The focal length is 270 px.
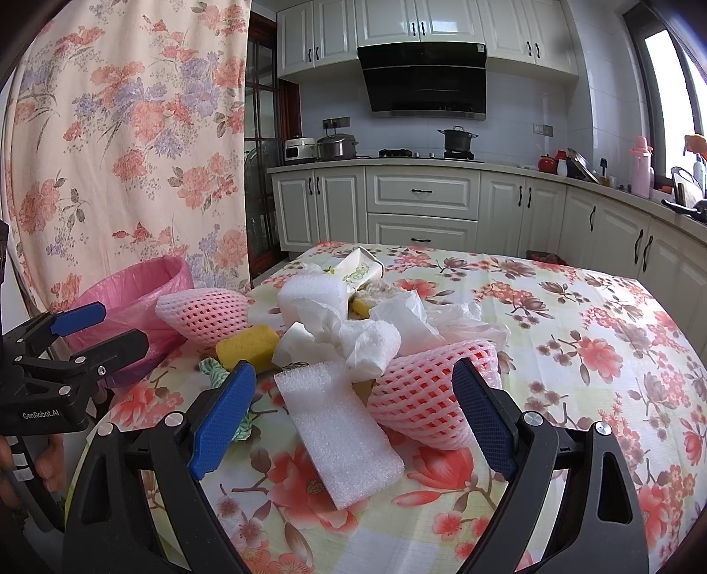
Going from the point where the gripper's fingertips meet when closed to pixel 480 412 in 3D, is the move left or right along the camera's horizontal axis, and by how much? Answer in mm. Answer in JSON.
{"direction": "right", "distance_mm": 44}

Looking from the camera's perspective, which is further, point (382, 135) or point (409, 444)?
point (382, 135)

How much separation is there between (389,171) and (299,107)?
1.279 metres

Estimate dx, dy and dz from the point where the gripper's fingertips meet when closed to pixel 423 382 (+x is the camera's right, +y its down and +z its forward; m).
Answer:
(0.044, 0.023, 0.039)

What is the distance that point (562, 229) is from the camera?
4.310 ft

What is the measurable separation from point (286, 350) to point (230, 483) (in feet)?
0.404

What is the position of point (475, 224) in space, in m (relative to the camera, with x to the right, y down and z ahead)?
(0.751, -0.425, 1.556)

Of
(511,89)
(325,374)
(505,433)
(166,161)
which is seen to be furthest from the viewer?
(511,89)

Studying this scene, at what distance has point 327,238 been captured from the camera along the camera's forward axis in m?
1.992

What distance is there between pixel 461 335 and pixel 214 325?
0.253 metres

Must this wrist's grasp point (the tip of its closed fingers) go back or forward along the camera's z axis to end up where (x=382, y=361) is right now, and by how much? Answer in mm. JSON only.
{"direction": "forward", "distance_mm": 50}

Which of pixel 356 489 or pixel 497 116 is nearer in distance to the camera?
pixel 356 489

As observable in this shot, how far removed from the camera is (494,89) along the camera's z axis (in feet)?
4.823

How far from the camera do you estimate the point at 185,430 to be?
64 millimetres

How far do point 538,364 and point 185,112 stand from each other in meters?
0.854

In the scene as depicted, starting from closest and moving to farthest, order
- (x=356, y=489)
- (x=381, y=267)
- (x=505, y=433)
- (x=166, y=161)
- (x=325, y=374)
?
(x=505, y=433) < (x=356, y=489) < (x=325, y=374) < (x=381, y=267) < (x=166, y=161)

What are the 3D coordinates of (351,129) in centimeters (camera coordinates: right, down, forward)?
(-3.1, -138.8, 203.1)

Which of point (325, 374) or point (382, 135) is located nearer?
point (325, 374)

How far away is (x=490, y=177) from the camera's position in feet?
4.568

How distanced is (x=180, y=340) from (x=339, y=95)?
239.3 centimetres

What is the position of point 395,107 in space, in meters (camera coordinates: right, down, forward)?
(0.315, -1.432, 1.757)

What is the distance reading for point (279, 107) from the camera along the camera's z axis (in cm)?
198.7

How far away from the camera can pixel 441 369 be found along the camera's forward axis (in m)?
0.167

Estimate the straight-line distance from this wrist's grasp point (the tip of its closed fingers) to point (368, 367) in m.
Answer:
0.050

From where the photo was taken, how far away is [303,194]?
1.889 meters

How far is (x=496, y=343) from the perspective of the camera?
207mm

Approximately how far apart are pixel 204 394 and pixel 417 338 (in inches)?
6.91
